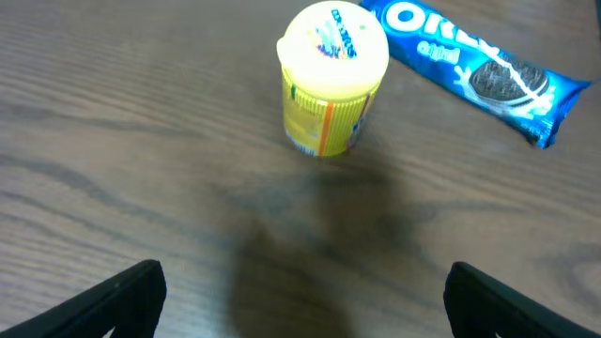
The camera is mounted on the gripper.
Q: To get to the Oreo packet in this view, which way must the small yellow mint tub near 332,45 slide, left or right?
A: right
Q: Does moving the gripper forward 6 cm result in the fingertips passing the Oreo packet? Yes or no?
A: no
